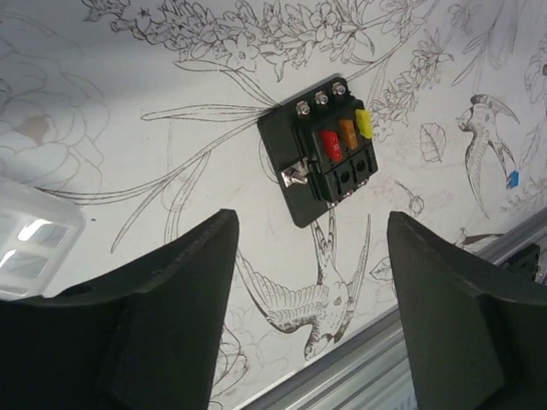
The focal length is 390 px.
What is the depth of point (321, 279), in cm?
30.7
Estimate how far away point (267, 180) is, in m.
0.253
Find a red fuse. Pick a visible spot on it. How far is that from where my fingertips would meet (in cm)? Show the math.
Where the fingertips would meet: at (299, 218), depth ≈ 15.0 cm
Red fuse: at (330, 136), depth ≈ 23.7 cm
Ahead = object depth - fingertip depth = 23.7 - 15.0 = 8.7 cm
Right of the fingertips ≈ 1.5 cm
Down from the fingertips ≈ -3.8 cm
Total distance = √(ahead² + right² + down²) = √(8.7² + 1.5² + (-3.8)²) = 9.6 cm
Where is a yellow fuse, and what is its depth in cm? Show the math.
Location: (363, 118)
Opposite edges: (361, 109), (366, 137)
Span in pixels = √((366 - 361)² + (137 - 109)²) = 28 px
Actual span ≈ 1.9 cm
Distance = focal length · actual span / span in pixels = 390 · 1.9 / 28 = 26.5 cm
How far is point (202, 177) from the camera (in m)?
0.226
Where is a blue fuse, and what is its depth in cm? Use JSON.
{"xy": [512, 179], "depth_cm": 46.3}
